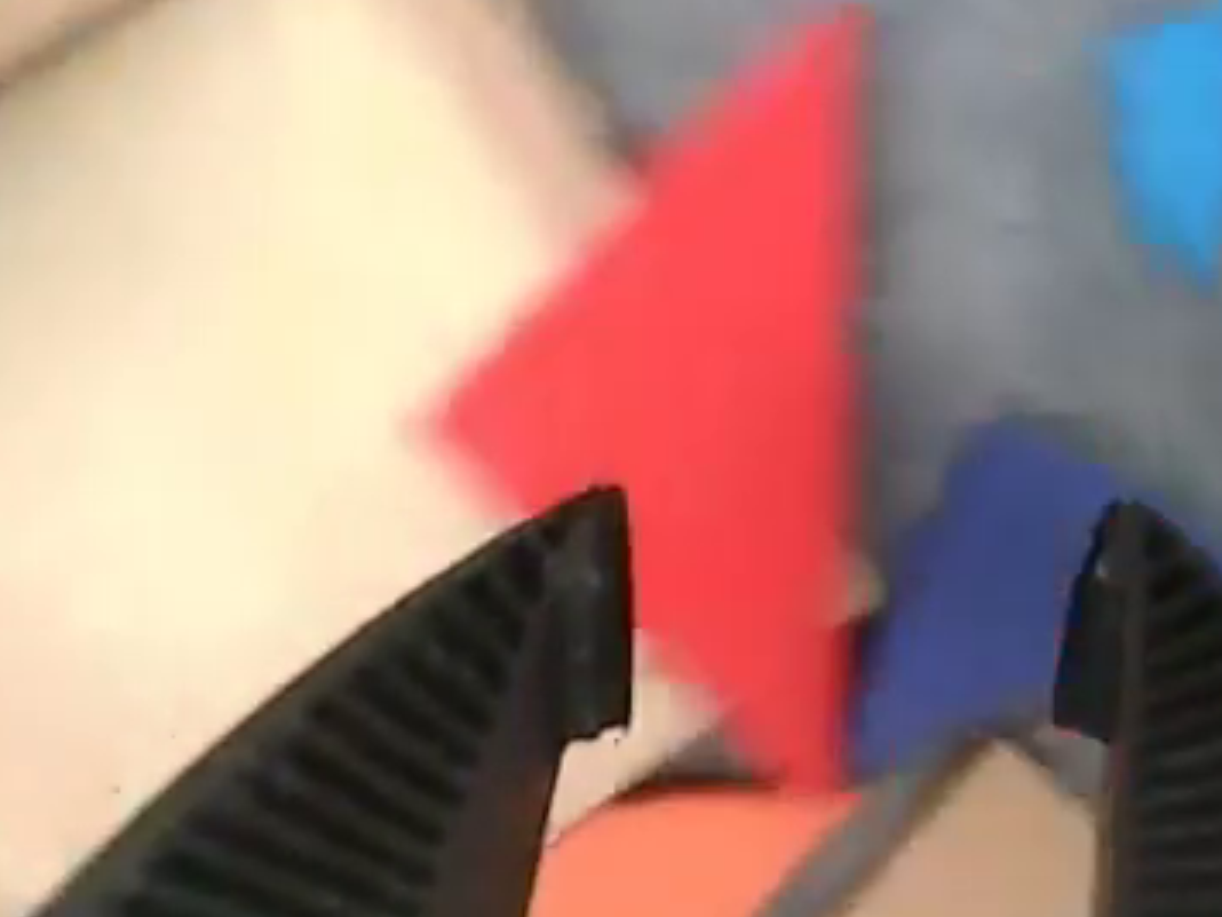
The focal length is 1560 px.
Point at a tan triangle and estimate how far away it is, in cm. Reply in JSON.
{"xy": [1004, 850], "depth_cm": 18.9}
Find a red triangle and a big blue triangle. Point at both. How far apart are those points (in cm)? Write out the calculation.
Red triangle: at (674, 369), depth ≈ 18.8 cm
Big blue triangle: at (966, 643), depth ≈ 19.2 cm
Offset in the image plane ≈ 4.9 cm
Depth offset = 19.2 - 18.8 = 0.4 cm
Straight-line distance = √(offset in the image plane² + depth offset²) = √(4.9² + 0.4²) = 4.9 cm
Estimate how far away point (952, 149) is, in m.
0.200
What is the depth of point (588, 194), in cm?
18.9
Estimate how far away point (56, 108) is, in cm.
19.2
